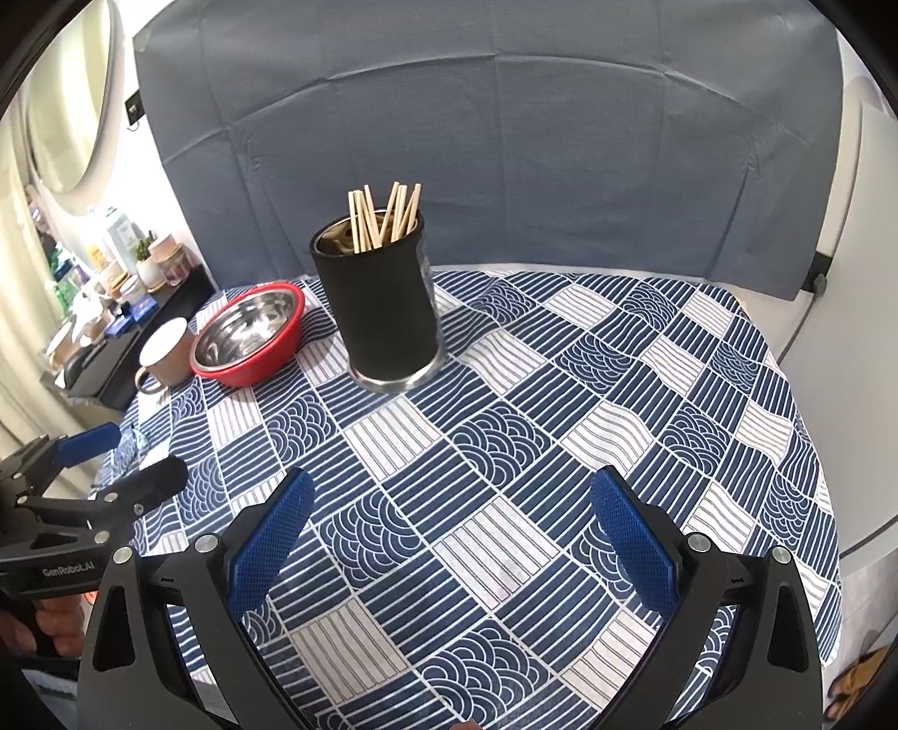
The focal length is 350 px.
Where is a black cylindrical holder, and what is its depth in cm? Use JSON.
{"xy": [379, 292], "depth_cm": 28.4}
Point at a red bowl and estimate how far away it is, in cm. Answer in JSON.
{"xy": [269, 358], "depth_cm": 35.9}
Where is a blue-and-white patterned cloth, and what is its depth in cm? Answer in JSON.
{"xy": [450, 581], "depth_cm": 23.1}
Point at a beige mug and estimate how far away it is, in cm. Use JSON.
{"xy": [166, 351], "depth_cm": 36.7}
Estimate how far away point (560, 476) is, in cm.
28.1
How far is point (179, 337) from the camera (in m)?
0.383
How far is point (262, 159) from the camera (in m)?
0.385
